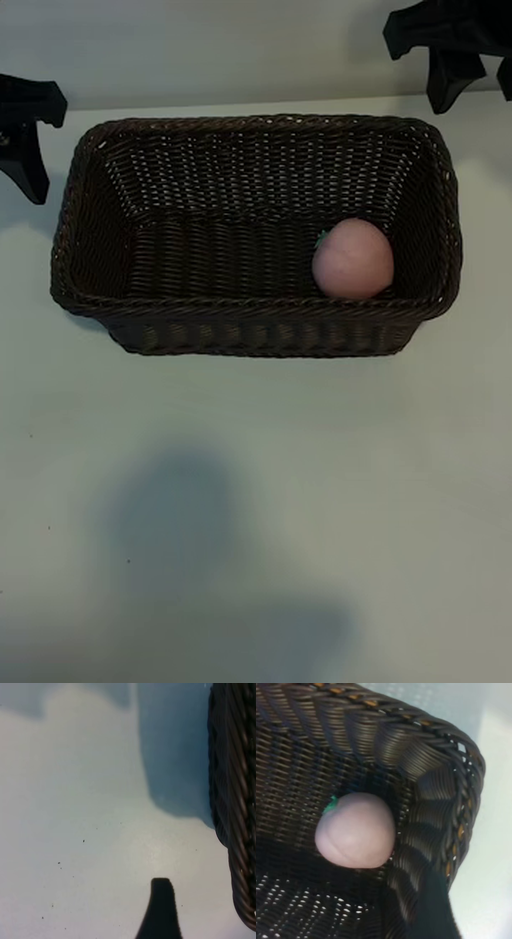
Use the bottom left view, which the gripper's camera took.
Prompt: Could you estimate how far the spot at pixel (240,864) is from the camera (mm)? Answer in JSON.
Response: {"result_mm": 140}

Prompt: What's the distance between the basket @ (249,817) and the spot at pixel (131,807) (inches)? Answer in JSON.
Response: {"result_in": 3.1}

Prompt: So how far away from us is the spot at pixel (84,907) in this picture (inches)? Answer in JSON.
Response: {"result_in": 7.9}

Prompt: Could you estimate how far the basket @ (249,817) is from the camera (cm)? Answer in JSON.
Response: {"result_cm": 13.5}

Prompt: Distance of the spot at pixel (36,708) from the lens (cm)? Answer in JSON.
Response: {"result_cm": 16.1}

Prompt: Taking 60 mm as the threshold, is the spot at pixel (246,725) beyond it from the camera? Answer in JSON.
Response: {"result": true}

